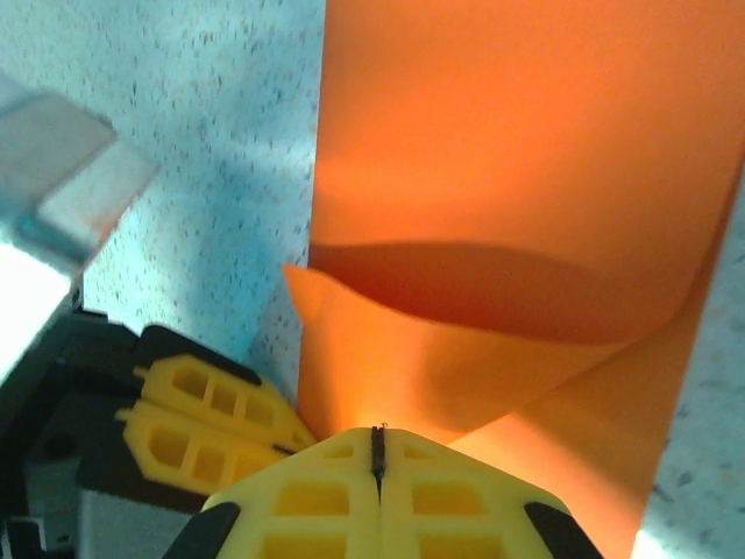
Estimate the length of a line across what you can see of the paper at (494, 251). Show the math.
Physical span: about 10.1 cm
Endpoints: (311, 223), (709, 284)
Span in pixels = sqrt((709 - 311)^2 + (284 - 223)^2) = 403 px
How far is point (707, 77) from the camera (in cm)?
7.7
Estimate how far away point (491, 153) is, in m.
0.103
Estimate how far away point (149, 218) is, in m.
0.211
